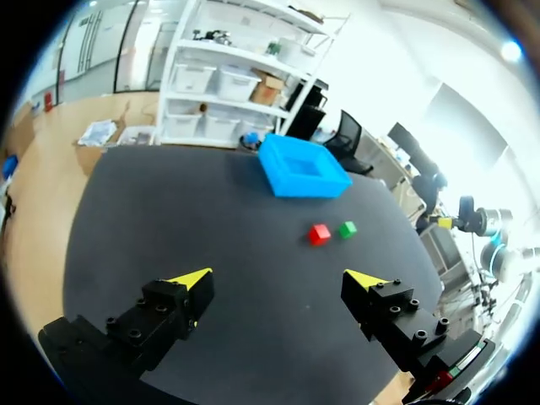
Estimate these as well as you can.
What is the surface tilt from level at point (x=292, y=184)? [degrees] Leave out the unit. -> 88
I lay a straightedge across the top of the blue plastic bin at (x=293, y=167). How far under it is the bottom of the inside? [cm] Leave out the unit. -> 6.4
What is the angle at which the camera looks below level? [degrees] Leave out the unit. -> 42
